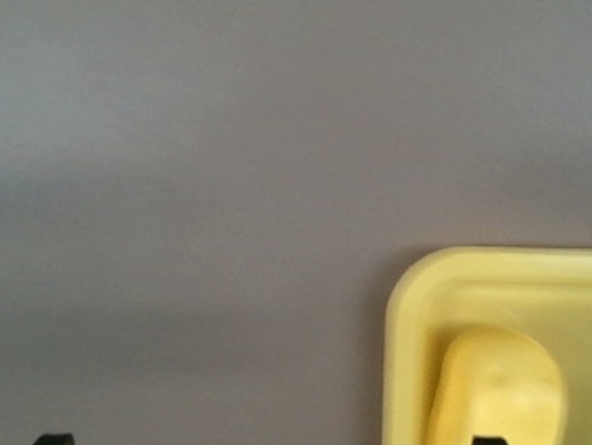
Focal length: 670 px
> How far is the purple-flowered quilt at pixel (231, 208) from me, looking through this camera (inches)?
I can't find the purple-flowered quilt in this picture.
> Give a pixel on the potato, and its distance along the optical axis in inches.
(503, 411), 12.3 inches
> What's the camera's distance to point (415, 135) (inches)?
Maybe 13.3 inches.
